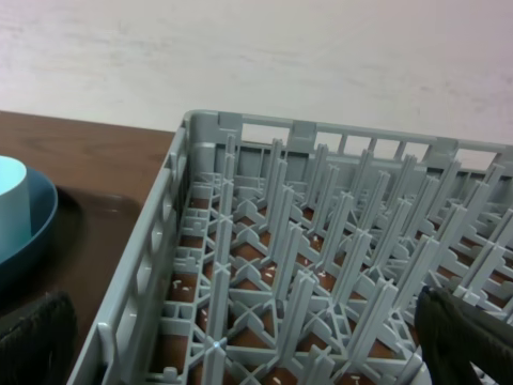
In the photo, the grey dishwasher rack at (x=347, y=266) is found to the right of the gripper.
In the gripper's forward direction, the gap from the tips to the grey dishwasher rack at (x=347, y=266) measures 17.0cm.
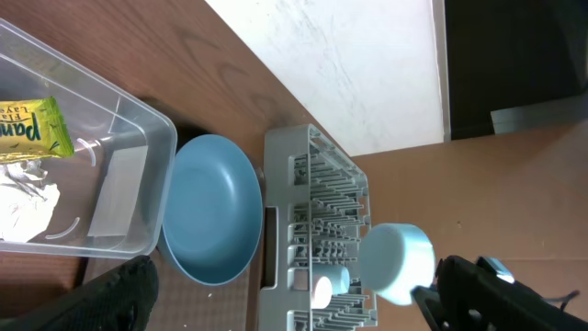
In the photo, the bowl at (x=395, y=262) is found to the right of the gripper.
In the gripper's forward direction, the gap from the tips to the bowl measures 23.2cm.
